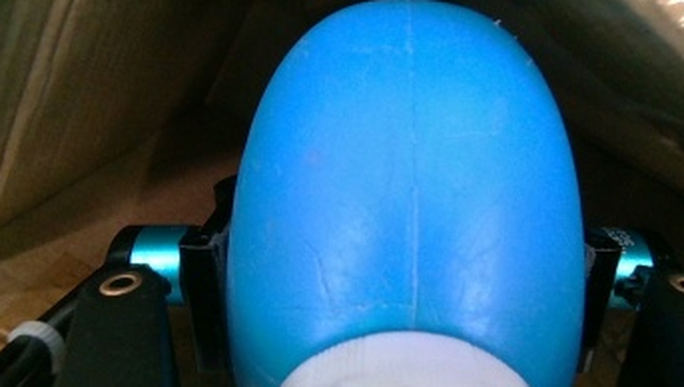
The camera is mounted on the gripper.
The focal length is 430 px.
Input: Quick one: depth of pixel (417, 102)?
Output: 6.8 centimeters
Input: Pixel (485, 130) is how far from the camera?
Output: 6.8 centimeters
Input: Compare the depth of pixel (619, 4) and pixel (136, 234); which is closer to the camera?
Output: Pixel (619, 4)
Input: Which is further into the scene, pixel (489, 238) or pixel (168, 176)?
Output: Pixel (168, 176)
